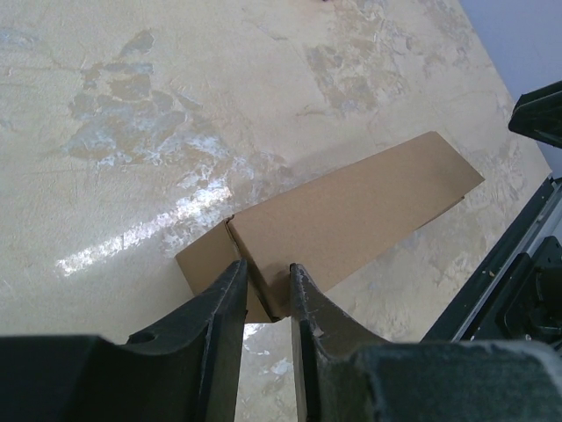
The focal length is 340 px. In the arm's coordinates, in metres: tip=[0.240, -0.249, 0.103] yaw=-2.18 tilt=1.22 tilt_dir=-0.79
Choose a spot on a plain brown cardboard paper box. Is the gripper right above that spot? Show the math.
Plain brown cardboard paper box: pixel (330, 224)
Going straight down, the gripper lands at: (267, 270)
Error right in the picture ≈ 0.034 m
Error up in the picture ≈ 0.026 m
Picture right, in the arm's axes = (cos(yaw), sin(yaw)) = (cos(-2.18), sin(-2.18)) = (-0.572, -0.820)
Picture up, in the arm's axes = (-sin(yaw), cos(yaw)) = (0.820, -0.572)
Move = error right × picture right + error up × picture up = 0.034 × (-0.572, -0.820) + 0.026 × (0.820, -0.572) = (0.002, -0.043) m
New position = tip + move = (0.240, -0.249) + (0.002, -0.043) = (0.242, -0.292) m
Distance to move = √(0.002² + (-0.043)²) = 0.043 m
Lined up (within 0.02 m)? 0.043 ≥ 0.02, so no
